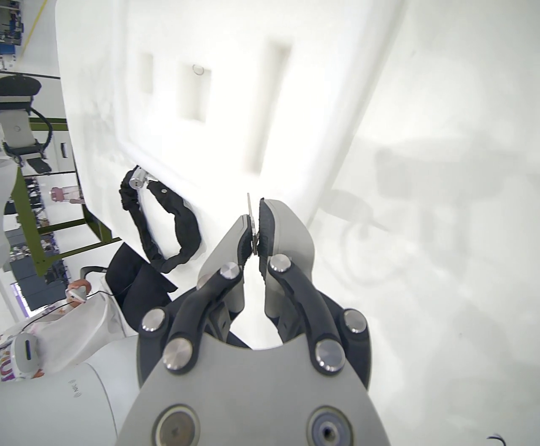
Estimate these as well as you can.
closest to lens, pixel [149, 152] or pixel [90, 8]: Pixel [149, 152]
est. distance pixel [72, 194] to pixel [90, 8]: 105.9 cm
pixel [166, 297] range from camera: 82.0 cm
closer one (pixel [72, 194], pixel [133, 41]): Pixel [133, 41]
direct distance pixel [400, 268]–pixel [166, 297]: 88.4 cm
pixel [400, 268] distance from viewpoint: 15.4 cm
sensor-to-pixel [227, 121] distance: 17.6 cm
